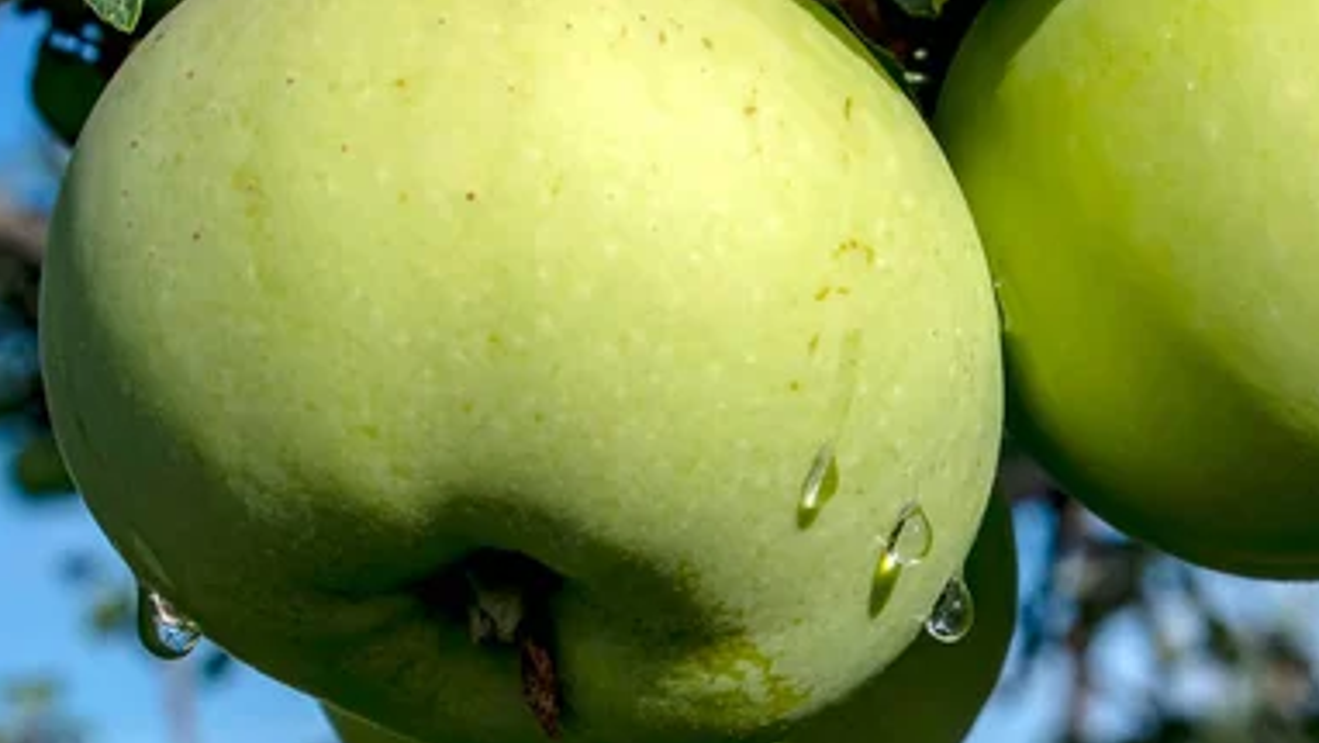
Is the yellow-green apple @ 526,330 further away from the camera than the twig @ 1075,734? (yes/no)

No.

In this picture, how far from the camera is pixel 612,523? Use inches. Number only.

10.4

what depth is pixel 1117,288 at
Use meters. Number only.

0.287

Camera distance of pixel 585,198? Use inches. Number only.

10.1

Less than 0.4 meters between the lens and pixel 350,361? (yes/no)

Yes.

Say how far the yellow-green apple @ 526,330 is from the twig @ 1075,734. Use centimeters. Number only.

57.0

